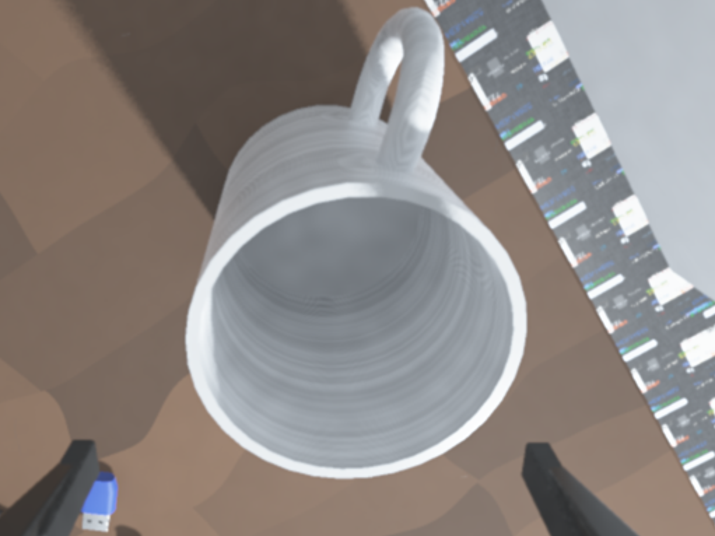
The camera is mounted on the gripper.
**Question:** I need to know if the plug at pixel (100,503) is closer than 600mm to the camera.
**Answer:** Yes

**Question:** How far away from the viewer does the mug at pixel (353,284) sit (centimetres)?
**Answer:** Roughly 24.6cm.

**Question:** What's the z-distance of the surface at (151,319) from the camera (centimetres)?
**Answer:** Looks like 24.5cm.

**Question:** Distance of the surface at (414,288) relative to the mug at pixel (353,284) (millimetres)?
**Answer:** About 34mm apart.

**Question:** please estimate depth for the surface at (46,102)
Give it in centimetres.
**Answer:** 20.3cm or so.

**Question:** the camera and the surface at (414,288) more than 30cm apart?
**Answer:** No

